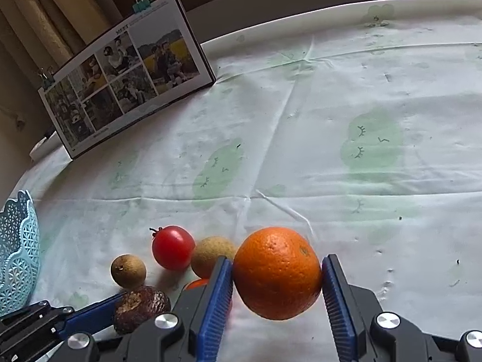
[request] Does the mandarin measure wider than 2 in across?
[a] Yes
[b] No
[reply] [b]
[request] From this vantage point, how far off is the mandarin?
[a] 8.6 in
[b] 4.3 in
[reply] [b]
